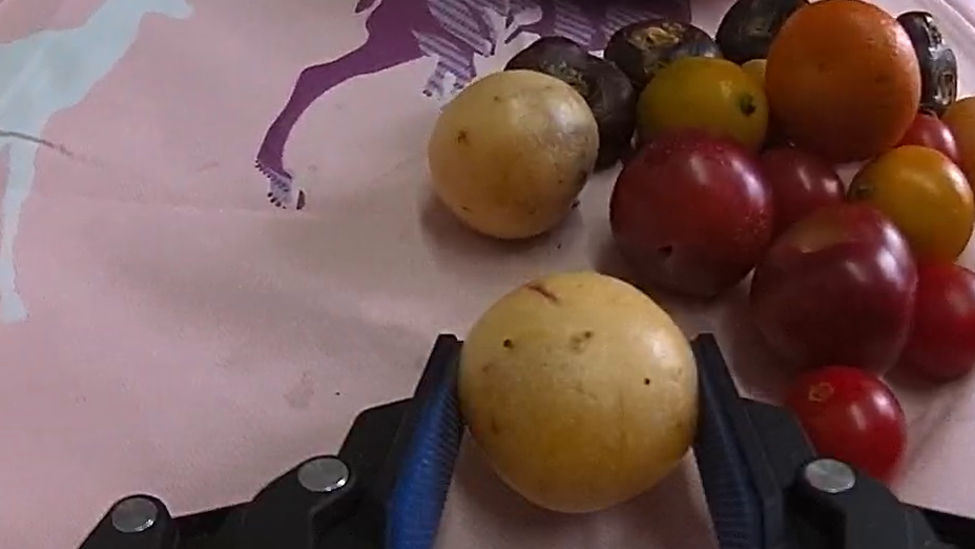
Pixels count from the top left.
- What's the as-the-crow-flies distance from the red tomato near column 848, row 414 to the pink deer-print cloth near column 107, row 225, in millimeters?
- 186 millimeters
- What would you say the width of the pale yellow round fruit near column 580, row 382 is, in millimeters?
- 38 millimeters
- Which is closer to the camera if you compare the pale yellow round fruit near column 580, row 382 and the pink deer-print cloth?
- The pale yellow round fruit
